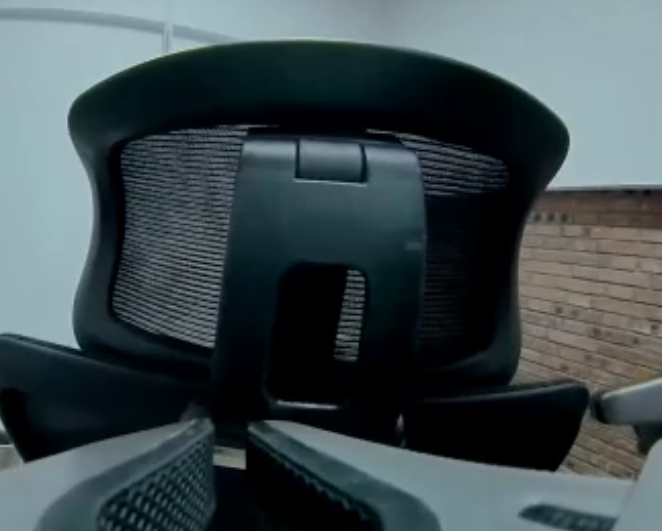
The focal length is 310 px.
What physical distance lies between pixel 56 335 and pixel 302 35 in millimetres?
2087

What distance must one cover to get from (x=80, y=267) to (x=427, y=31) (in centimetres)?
239.0

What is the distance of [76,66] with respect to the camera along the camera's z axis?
93.4 centimetres

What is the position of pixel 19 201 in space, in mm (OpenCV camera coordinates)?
(-1273, -290, 854)

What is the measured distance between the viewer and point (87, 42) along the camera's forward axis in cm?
94.2

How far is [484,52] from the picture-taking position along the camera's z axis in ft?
4.941

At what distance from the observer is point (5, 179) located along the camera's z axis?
802 mm

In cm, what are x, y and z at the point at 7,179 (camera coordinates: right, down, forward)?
(-131.5, -39.2, 80.9)

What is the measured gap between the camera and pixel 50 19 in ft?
2.652

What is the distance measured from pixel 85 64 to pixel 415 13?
2.018 m

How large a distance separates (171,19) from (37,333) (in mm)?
1658

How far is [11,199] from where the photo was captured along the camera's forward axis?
829mm

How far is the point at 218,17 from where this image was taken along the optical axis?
1.289 m

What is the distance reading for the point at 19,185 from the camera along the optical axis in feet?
2.777

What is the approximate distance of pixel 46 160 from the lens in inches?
35.80

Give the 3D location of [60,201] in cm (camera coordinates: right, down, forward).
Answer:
(-112.3, -29.0, 96.8)
